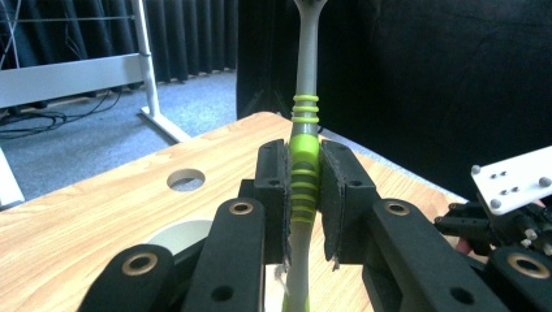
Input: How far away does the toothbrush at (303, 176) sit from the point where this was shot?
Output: Around 10.0 centimetres
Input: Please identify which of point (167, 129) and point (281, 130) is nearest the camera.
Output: Point (281, 130)
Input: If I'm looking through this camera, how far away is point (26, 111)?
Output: Around 160.9 centimetres
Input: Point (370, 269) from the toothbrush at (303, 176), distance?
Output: Around 3.7 centimetres
